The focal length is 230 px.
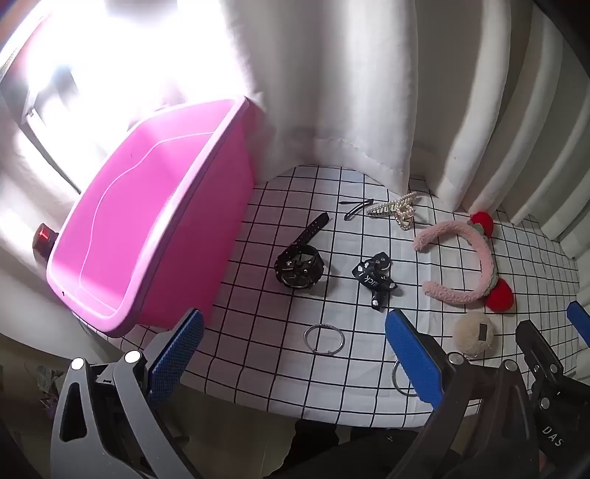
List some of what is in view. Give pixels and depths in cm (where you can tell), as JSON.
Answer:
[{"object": "empty pink bin", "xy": [147, 221], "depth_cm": 39.1}, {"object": "silver bangle", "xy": [324, 339]}, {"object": "grid-patterned tablecloth", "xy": [258, 369], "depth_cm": 27.7}, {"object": "red-capped bottle", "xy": [44, 239]}, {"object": "black hairpin", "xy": [356, 210], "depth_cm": 38.3}, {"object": "black printed bow", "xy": [376, 282], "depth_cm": 29.3}]

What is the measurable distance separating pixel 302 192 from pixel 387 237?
0.577 feet

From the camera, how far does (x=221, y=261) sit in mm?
336

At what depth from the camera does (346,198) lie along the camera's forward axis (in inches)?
15.70

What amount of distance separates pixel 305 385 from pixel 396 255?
0.782ft

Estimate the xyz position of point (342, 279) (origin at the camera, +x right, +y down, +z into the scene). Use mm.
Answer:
(70, 49, 330)

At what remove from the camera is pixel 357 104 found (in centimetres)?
29.5

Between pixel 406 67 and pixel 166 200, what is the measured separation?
50.0 cm

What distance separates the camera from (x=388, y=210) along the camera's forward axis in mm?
367

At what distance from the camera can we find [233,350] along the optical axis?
0.293 metres

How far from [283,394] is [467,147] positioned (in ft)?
1.471

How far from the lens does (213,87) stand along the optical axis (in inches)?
11.29

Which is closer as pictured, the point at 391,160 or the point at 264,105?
the point at 264,105

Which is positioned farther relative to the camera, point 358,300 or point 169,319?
point 358,300

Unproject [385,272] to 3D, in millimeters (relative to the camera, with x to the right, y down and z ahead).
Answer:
(138, 39, 324)

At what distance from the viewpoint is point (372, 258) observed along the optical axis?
0.329 metres

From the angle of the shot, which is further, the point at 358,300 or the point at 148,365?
the point at 358,300

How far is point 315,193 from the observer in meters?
0.410
